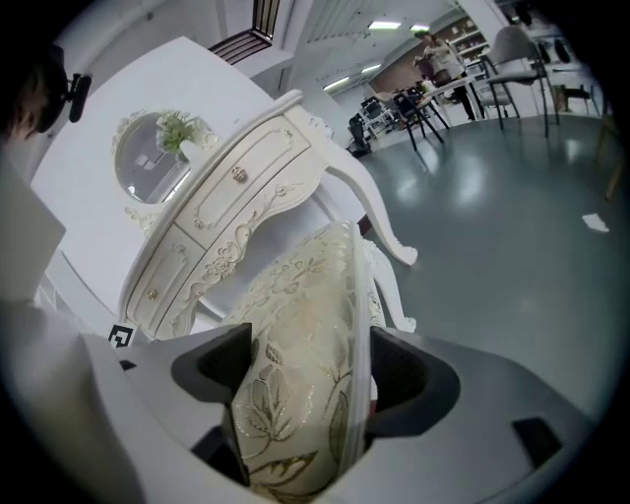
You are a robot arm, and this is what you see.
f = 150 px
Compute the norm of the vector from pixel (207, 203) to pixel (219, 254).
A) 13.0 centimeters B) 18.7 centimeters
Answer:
A)
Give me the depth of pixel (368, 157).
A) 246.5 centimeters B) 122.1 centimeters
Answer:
A)
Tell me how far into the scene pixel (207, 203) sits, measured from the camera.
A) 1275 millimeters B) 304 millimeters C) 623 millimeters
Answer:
B)
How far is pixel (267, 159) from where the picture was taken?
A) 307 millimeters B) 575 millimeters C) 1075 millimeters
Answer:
A)
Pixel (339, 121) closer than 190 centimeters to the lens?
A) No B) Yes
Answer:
A)
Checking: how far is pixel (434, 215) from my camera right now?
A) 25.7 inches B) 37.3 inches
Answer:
A)
